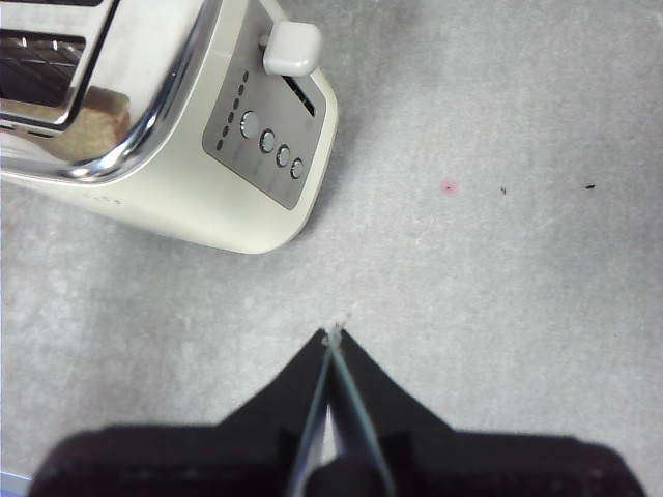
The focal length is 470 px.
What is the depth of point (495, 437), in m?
0.06
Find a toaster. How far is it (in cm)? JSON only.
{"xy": [176, 118], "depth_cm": 20.7}
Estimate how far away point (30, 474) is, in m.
0.41
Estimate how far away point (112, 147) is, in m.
0.20
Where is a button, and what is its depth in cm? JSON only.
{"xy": [250, 126], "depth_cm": 25.2}
